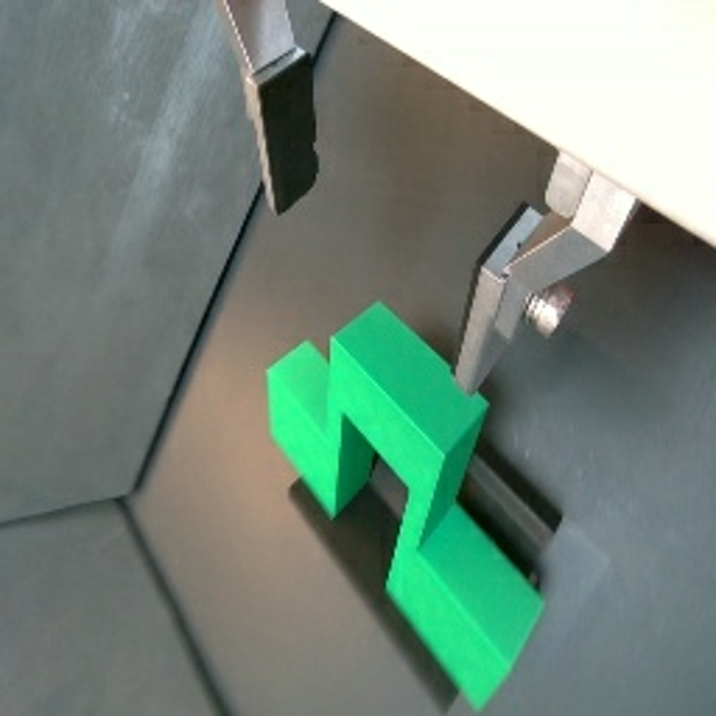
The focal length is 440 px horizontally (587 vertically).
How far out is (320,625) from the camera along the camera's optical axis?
28.4 cm

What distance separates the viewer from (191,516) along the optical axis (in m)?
0.351

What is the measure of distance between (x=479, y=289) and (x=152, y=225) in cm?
29.4

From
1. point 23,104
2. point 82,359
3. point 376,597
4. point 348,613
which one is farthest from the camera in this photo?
point 82,359

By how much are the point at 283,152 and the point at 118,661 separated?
1.059ft

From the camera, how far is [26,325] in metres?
0.338

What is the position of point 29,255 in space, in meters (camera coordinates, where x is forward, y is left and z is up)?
(0.327, 0.243, 0.058)

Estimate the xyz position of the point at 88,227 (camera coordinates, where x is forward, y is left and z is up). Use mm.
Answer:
(327, 198, 74)

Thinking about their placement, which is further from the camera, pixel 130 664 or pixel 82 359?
pixel 82 359

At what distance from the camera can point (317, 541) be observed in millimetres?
250

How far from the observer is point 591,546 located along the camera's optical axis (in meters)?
0.212

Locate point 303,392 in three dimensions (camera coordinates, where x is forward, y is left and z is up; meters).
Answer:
(0.240, 0.026, -0.015)

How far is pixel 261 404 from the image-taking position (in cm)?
32.4

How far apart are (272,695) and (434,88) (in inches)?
12.67

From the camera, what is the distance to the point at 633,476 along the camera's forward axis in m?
0.206

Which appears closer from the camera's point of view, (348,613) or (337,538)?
(337,538)

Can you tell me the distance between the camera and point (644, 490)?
203mm

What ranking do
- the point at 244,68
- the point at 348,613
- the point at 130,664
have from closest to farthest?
the point at 244,68, the point at 348,613, the point at 130,664

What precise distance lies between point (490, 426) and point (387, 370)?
0.093m

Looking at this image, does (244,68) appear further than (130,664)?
No

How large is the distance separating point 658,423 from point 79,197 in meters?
0.383

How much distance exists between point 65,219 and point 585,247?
357 mm

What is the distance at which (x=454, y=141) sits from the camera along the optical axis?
26.6cm
